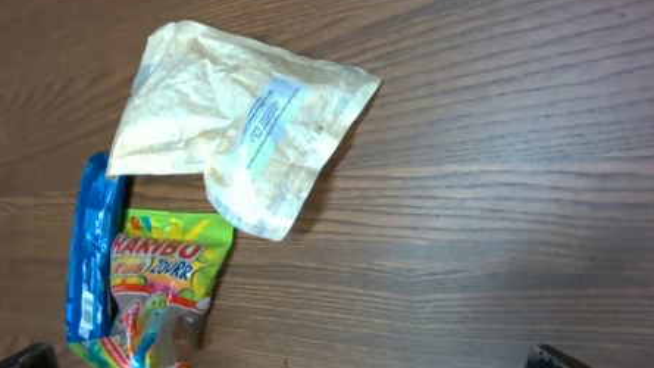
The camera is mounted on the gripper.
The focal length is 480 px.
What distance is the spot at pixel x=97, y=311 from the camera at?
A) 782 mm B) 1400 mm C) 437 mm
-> C
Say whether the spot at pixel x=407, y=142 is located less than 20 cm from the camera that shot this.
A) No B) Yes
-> A
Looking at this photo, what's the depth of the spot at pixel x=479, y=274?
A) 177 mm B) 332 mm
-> B
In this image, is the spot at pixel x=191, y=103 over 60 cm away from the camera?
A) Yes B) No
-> B
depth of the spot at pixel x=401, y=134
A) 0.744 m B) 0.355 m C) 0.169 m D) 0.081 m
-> B
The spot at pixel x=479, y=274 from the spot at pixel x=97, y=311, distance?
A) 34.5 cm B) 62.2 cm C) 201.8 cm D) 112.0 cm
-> A
